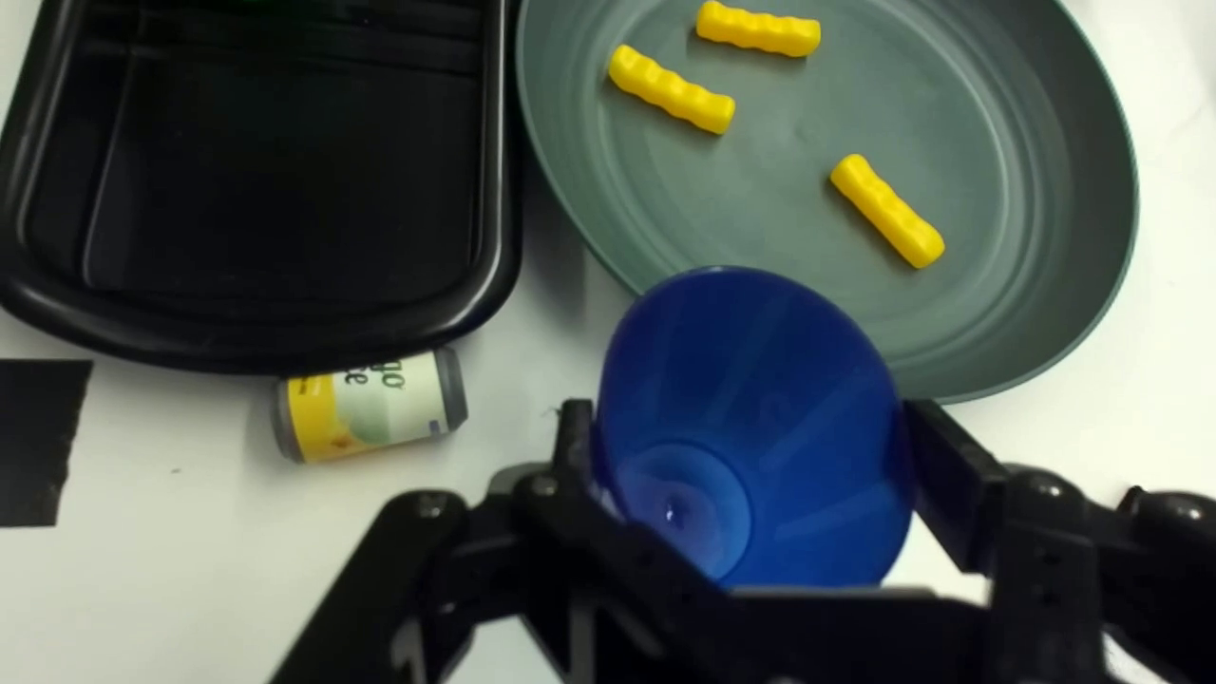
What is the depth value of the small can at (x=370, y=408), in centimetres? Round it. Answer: 20 cm.
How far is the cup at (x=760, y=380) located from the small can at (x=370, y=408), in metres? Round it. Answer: 0.11 m.
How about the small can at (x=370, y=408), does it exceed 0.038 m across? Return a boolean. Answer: False
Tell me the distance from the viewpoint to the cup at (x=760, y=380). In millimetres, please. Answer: 184 mm.
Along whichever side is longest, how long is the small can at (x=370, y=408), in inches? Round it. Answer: 2 in.
